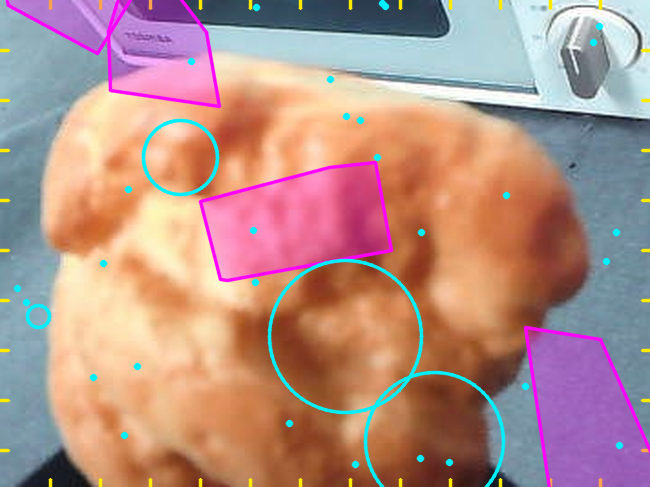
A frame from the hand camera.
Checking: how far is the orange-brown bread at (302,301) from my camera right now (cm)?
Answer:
7.2 cm.
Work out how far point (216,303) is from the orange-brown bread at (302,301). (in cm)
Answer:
0.7 cm.
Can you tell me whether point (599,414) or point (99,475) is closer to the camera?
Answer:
Point (99,475).
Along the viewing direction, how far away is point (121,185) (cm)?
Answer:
7.3 cm.
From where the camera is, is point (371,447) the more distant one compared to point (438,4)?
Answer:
Nope.
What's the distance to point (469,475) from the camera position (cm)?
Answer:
7.9 cm.
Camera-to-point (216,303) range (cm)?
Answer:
7.1 cm.
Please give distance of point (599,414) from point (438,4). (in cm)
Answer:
18.9 cm.
